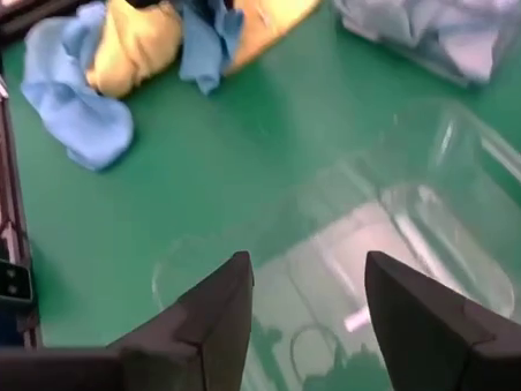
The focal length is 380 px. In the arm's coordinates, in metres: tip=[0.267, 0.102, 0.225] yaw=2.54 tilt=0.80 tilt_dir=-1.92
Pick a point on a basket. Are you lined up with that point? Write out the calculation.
Basket: pixel (486, 232)
Going straight down, the gripper lands at: (362, 337)
Gap right in the picture ≈ 0.115 m
Gap up in the picture ≈ 0.085 m
Picture right, in the arm's axes = (cos(yaw), sin(yaw)) = (cos(2.54), sin(2.54)) = (-0.824, 0.566)
Picture up, in the arm's axes = (-sin(yaw), cos(yaw)) = (-0.566, -0.824)
Move = gap right · picture right + gap up · picture up = 0.115 · (-0.824, 0.566) + 0.085 · (-0.566, -0.824) = (-0.143, -0.005) m
Target = tip + move = (0.267, 0.102) + (-0.143, -0.005) = (0.124, 0.097) m
Distance to move = √((-0.143)² + (-0.005)²) = 0.143 m
Lined up (within 0.02 m)? 0.143 ≥ 0.02, so no
